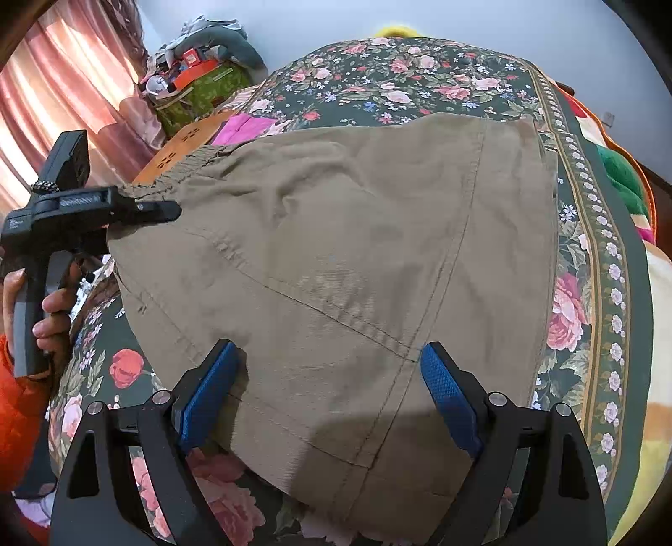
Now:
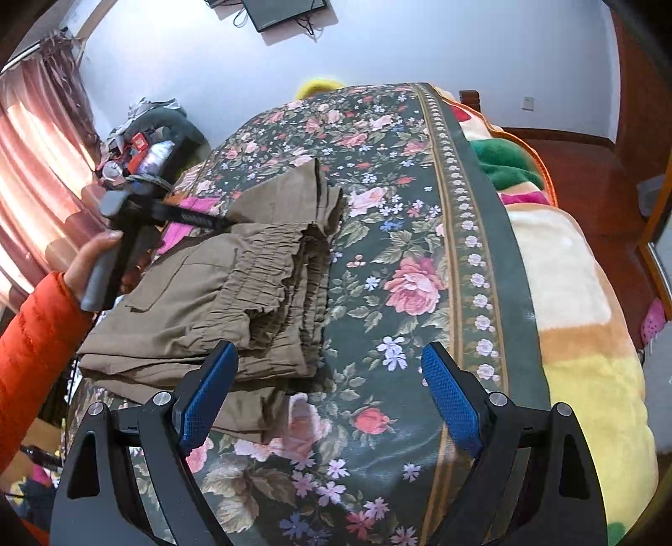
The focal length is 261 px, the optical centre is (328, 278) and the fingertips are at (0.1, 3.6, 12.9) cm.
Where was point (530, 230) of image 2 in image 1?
[658, 282]
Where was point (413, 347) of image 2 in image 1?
[549, 395]
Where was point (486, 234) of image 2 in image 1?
[628, 269]
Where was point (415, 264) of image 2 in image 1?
[558, 278]
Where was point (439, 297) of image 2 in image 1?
[582, 334]
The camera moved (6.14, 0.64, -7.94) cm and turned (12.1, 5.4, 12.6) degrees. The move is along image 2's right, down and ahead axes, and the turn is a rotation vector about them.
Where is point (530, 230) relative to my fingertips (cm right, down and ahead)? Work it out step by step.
In image 1: (658, 282)
Lens distortion: too large to triangulate
Depth ≈ 16.6 cm
Right of the camera ≈ 16.8 cm
Down from the camera ≈ -4.0 cm
Offset = (right, down, depth) - fingertips = (16.8, -4.0, 16.6) - (0.1, 3.6, 12.9) = (16.7, -7.6, 3.7) cm
Is that point where the fingertips would close? no
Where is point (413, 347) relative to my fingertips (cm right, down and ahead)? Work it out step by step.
In image 1: (549, 395)
Lens distortion: too large to triangulate
Depth ≈ 16.4 cm
Right of the camera ≈ 5.7 cm
Down from the camera ≈ 4.6 cm
Offset = (right, down, depth) - fingertips = (5.7, 4.6, 16.4) - (0.1, 3.6, 12.9) = (5.6, 1.0, 3.5) cm
Is that point where the fingertips would close? no
